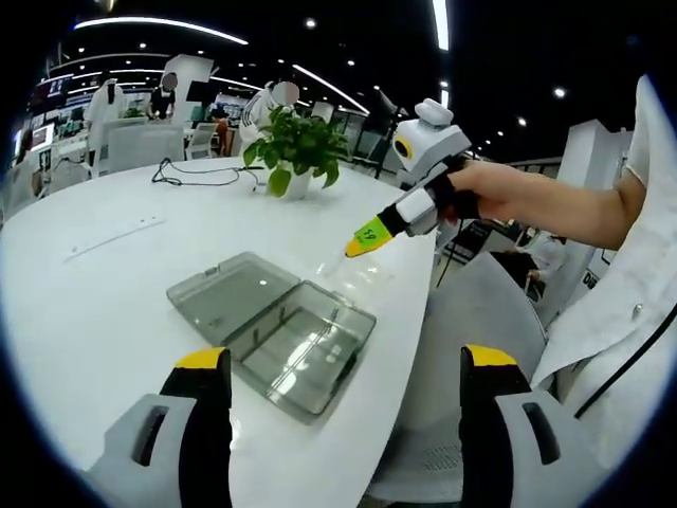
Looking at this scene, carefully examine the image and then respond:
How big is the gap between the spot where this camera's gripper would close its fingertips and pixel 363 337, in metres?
0.151

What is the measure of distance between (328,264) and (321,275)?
1.83 inches

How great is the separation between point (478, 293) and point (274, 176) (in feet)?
1.982

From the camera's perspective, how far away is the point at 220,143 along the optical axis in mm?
3295

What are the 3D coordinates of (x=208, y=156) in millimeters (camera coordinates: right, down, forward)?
(-1833, -1316, 2433)

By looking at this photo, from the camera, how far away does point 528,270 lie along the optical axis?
140.5cm

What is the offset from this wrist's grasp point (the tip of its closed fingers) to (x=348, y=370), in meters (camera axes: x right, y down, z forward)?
(0.002, 0.065, 0.094)

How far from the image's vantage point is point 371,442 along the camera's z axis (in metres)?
0.168

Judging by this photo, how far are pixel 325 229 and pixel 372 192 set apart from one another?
755 millimetres

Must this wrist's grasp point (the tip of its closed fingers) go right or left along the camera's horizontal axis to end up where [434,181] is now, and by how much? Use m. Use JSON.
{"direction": "right", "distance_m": 0.082}

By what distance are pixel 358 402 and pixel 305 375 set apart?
69mm

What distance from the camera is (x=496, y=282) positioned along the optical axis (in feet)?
1.005

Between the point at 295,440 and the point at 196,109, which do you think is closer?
the point at 295,440

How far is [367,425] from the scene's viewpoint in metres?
0.187

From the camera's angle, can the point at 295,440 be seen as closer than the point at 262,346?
Yes

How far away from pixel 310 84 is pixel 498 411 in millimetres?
6049

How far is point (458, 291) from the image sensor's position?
1.242 ft

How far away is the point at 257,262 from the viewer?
33.7 centimetres

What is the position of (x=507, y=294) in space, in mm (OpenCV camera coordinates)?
(250, 64, 268)

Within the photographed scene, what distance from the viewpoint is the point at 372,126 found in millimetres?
2060

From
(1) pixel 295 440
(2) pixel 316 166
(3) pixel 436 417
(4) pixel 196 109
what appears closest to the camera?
(1) pixel 295 440

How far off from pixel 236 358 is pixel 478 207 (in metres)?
0.296

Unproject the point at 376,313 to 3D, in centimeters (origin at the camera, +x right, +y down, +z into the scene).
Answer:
(5.5, 10.2, 36.1)

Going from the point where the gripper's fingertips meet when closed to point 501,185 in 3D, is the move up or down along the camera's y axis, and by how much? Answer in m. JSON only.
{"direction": "up", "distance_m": 0.126}

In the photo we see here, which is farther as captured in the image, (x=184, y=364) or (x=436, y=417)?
(x=436, y=417)

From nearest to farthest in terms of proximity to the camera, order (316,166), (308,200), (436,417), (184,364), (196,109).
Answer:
(184,364) → (436,417) → (316,166) → (308,200) → (196,109)

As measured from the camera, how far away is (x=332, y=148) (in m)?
0.639
